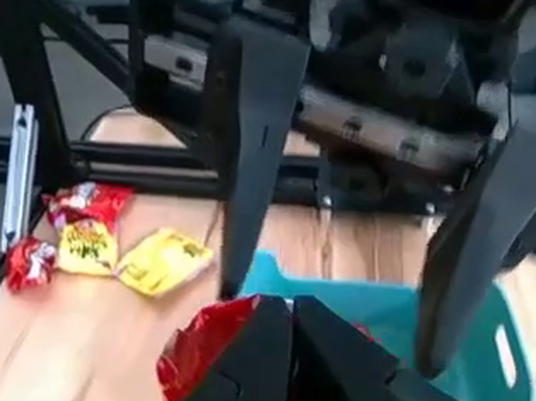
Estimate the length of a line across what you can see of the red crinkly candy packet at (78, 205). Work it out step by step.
Real size ≈ 8.1 cm
Opposite edges: (46, 205), (123, 207)
Size in pixels = √((123 - 46)² + (207 - 205)²) = 77 px
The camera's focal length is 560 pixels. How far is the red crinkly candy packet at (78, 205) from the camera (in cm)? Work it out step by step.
Distance from the camera = focal length · real size / size in pixels = 560 · 8.1 / 77 = 58.9 cm
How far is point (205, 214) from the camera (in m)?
0.61
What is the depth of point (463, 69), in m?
0.17
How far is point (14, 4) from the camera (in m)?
0.50
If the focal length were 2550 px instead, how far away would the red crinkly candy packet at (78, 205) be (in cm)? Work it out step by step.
Distance from the camera = focal length · real size / size in pixels = 2550 · 8.1 / 77 = 268.2 cm
